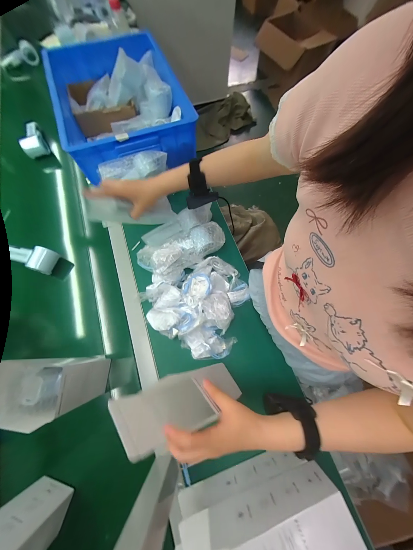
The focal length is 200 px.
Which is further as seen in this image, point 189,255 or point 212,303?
point 189,255

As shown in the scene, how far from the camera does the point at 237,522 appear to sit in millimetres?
287

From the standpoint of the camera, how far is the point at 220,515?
308 mm

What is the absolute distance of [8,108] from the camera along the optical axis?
32.98 inches

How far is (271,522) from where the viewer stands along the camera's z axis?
0.272 m

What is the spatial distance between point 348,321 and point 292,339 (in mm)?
155

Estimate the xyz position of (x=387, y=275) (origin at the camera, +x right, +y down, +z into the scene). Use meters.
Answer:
(0.136, 0.000, 0.149)

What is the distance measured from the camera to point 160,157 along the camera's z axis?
1.611 ft

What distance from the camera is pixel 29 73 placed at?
2.672 feet

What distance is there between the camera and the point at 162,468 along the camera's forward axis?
1.037 ft

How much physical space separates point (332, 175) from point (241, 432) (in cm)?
30.2

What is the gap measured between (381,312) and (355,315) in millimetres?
22

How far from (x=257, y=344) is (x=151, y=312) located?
0.277m

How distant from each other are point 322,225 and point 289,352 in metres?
0.309

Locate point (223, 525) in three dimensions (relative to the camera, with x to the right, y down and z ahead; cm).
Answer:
(2.5, 36.9, 29.1)

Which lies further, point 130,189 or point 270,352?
point 270,352

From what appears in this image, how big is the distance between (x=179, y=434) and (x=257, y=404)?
25.7 cm

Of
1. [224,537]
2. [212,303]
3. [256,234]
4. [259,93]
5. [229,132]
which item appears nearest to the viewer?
[224,537]

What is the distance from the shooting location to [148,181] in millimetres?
393

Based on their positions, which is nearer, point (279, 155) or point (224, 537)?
point (279, 155)

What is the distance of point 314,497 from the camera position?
28.1cm

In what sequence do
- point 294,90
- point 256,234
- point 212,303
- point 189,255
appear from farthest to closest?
point 256,234 → point 189,255 → point 212,303 → point 294,90

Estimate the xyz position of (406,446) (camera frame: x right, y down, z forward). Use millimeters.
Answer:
(250, 215, 247)
